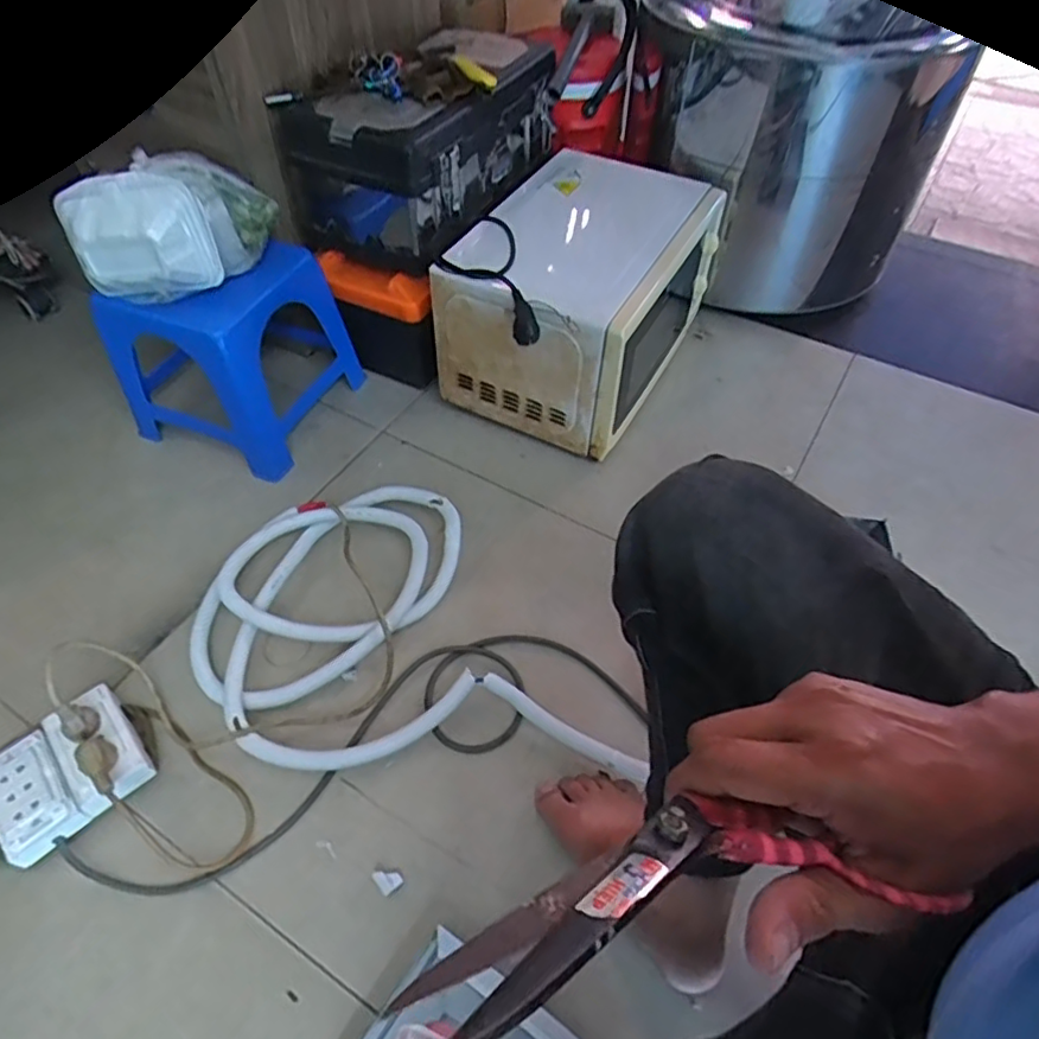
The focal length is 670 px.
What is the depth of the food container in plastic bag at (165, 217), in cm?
88.4
